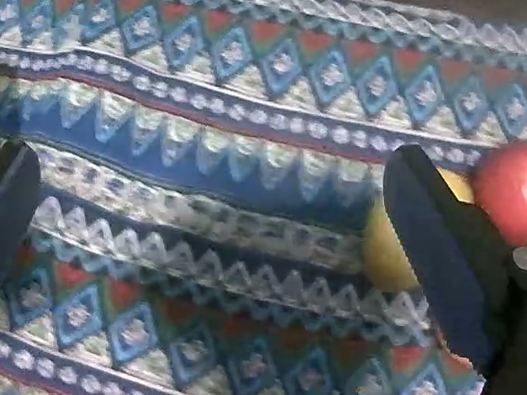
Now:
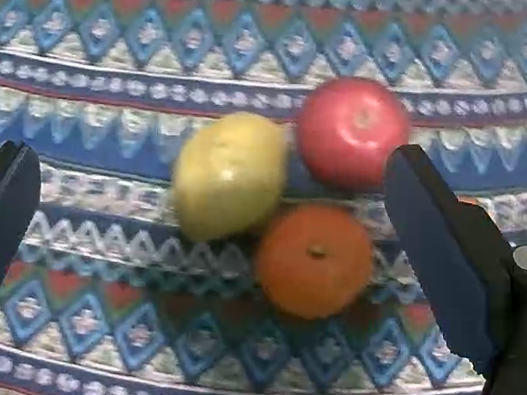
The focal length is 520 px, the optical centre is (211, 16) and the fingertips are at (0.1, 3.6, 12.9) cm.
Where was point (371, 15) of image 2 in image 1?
out of view
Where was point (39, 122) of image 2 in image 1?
[215, 157]
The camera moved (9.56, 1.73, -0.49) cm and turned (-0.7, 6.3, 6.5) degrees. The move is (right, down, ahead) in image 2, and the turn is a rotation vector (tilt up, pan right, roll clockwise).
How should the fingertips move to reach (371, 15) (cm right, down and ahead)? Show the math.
Same point in image 1: out of view, so can't triangulate
Depth by eye: about 36.8 cm
Right of the camera: about 11.7 cm
Down from the camera: about -0.1 cm
From the fingertips = (right, down, depth) - fingertips = (11.7, -0.1, 36.8) - (0.1, 3.6, 12.9) = (11.6, -3.7, 23.9) cm
Would the fingertips close on that exact spot? no
